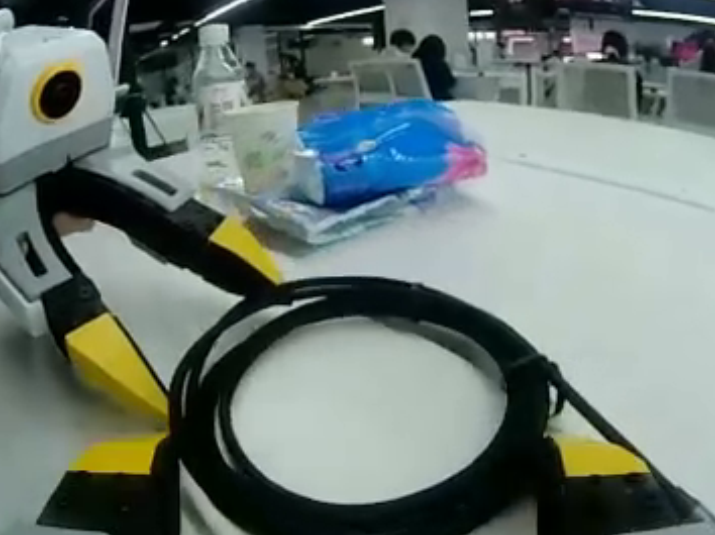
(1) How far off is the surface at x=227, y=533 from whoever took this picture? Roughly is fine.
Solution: Depth: 10 centimetres.
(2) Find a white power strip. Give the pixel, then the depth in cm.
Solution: This photo doesn't show any white power strip.
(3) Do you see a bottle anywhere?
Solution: yes
